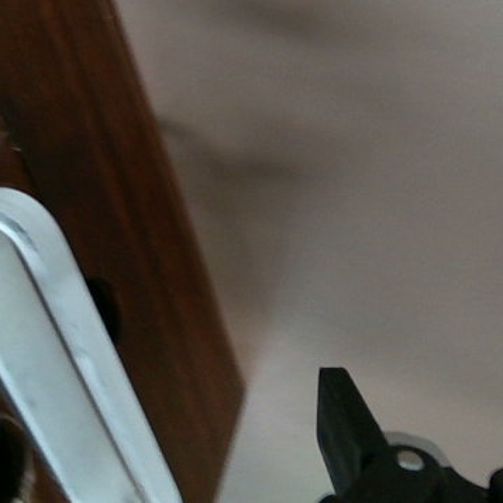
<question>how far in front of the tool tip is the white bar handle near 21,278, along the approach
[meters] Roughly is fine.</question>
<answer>about 0.04 m</answer>
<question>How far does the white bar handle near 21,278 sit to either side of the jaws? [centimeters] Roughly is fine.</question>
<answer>left by 5 cm</answer>
